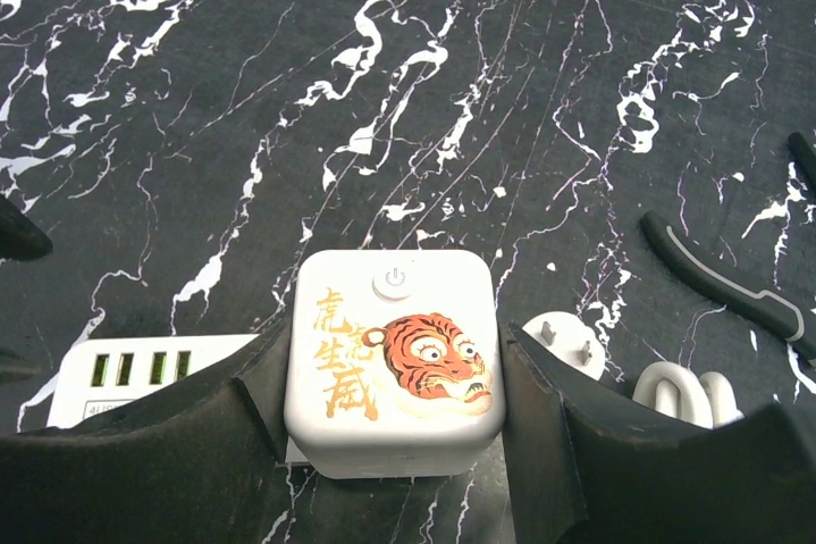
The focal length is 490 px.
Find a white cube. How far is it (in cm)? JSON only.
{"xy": [394, 375], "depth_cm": 12.3}
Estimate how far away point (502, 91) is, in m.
0.288
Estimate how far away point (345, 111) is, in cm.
27.6
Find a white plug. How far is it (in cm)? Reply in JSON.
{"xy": [565, 343], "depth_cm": 19.1}
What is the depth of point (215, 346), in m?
0.194
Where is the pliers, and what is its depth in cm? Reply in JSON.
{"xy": [781, 301], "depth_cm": 23.2}
